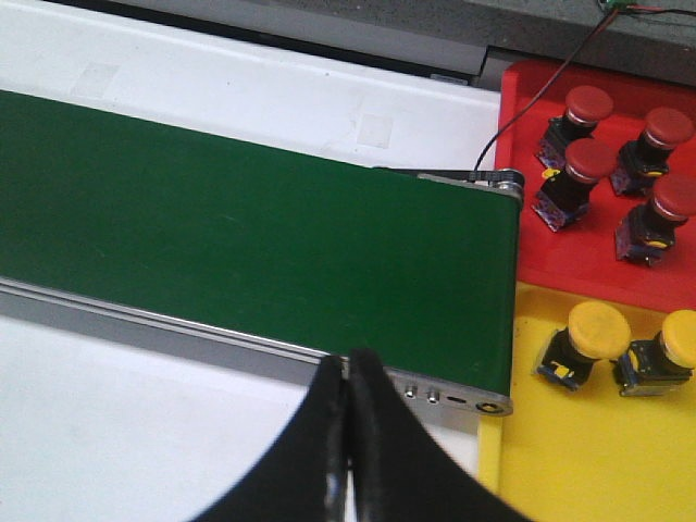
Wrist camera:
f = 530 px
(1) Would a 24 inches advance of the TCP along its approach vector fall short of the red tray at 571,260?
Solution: no
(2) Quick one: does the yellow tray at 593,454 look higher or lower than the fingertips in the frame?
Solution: The yellow tray at 593,454 is lower in the frame.
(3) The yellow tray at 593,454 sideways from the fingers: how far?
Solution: Probably 6.4 inches right.
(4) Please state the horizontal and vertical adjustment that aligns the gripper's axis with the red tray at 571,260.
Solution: It's 7.2 inches right and 3.7 inches down.
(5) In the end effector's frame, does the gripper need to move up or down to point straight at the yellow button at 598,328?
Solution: It's down.
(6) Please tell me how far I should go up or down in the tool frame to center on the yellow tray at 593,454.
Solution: 7.3 inches down in the wrist view.
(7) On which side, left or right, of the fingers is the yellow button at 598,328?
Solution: Right, I think.
